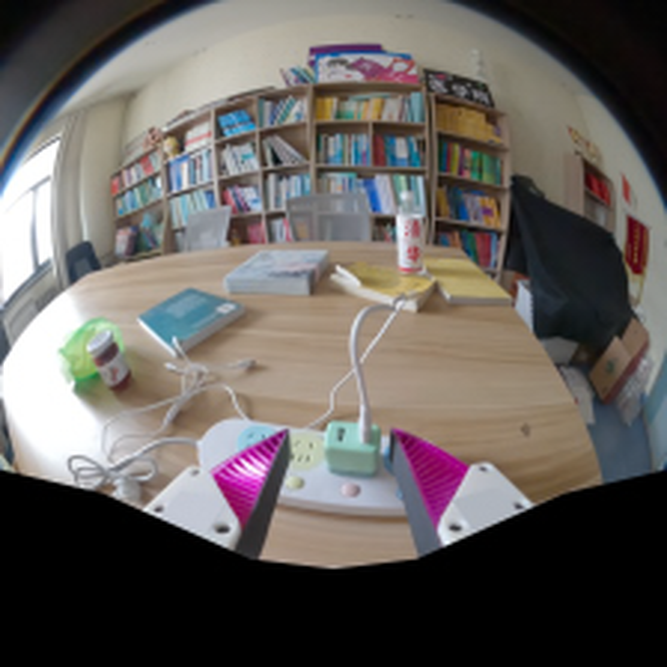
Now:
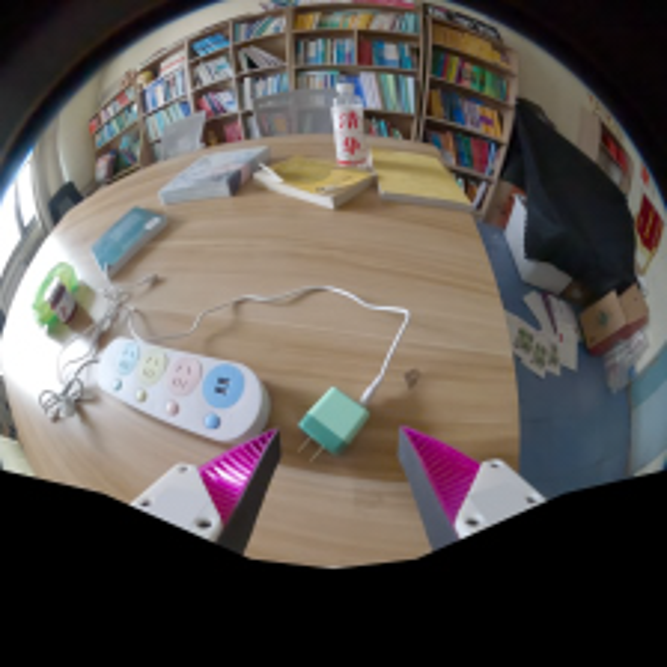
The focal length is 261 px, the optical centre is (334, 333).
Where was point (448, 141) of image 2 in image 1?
[455, 240]
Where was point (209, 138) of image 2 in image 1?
[233, 237]
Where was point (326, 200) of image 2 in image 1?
[409, 304]
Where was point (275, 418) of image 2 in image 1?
hidden
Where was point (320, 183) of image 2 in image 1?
[397, 288]
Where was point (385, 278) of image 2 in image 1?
[480, 364]
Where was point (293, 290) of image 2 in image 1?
[415, 379]
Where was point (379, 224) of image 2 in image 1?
[456, 323]
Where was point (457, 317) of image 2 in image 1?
[535, 384]
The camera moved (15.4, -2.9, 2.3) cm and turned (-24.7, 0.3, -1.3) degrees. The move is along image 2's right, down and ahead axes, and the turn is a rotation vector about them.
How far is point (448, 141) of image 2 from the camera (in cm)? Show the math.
Same point in image 1: (455, 240)
Lens distortion: too large to triangulate
Depth ≈ 124.5 cm
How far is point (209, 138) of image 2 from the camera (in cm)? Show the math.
Same point in image 1: (233, 237)
Lens distortion: too large to triangulate
Depth ≈ 135.6 cm
